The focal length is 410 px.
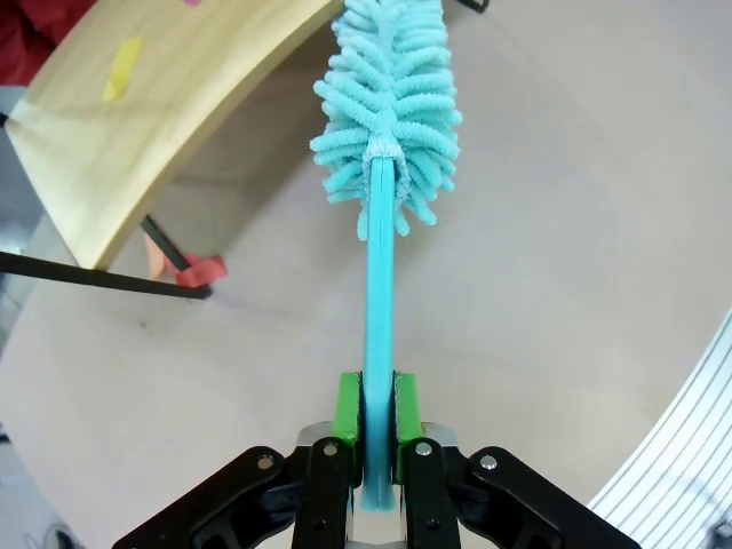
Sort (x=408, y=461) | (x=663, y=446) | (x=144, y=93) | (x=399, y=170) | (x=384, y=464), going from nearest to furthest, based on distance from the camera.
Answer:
(x=408, y=461) < (x=384, y=464) < (x=399, y=170) < (x=144, y=93) < (x=663, y=446)

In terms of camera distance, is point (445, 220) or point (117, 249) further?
point (445, 220)

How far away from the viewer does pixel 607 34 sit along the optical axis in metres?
0.347

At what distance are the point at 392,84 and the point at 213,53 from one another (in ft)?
0.392

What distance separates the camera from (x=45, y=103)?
0.222m

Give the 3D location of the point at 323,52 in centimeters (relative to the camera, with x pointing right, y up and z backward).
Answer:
(-5.2, 23.3, -37.6)

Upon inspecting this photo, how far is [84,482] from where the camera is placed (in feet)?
1.187

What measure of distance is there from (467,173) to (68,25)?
492mm

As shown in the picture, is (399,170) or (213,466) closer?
(399,170)

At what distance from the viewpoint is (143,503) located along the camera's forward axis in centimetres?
35.1

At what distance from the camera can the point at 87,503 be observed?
36.0 centimetres

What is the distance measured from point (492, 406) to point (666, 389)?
174 millimetres

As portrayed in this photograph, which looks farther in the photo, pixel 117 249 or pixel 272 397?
pixel 272 397

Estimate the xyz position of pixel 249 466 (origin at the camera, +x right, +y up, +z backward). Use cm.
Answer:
(-3.2, -4.7, -9.6)

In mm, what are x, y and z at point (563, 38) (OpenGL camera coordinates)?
(198, 255, -351)

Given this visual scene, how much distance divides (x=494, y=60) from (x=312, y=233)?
0.804 ft

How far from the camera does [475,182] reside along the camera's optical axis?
347 mm

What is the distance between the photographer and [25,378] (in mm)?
382

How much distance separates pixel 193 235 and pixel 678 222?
0.468 m

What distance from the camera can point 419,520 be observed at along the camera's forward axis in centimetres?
7.9

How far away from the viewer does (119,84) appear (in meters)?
0.213

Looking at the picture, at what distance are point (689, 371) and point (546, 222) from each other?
0.674 feet

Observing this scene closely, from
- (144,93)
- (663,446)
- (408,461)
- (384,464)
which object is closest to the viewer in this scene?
(408,461)
